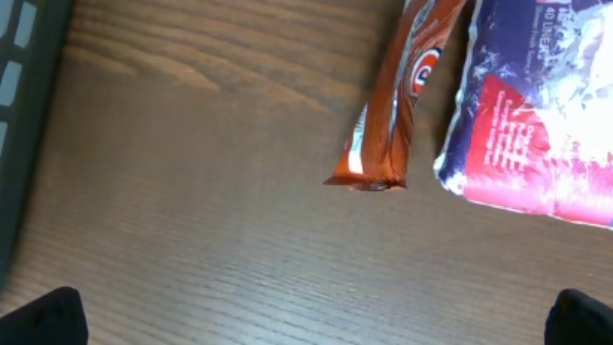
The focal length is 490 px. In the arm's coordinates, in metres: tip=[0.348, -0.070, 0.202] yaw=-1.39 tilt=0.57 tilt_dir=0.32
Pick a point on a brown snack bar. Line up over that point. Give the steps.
Brown snack bar: pixel (413, 54)
Spot straight below the gripper: (343, 235)
Gap right in the image ≈ 0.043 m
Gap up in the image ≈ 0.108 m
Image right, in the arm's axes = (cos(yaw), sin(yaw)) = (cos(-1.39), sin(-1.39)) = (0.180, -0.984)
Image up, in the arm's axes = (-sin(yaw), cos(yaw)) = (0.984, 0.180)
Move = gap right × image right + gap up × image up = 0.043 × (0.180, -0.984) + 0.108 × (0.984, 0.180) = (0.114, -0.023) m
Goal = tip + move = (0.348, -0.070) + (0.114, -0.023) = (0.462, -0.093) m
Distance to move = √(0.114² + (-0.023)²) = 0.116 m
Lined up before the move (within 0.02 m)? 0.116 ≥ 0.02, so no
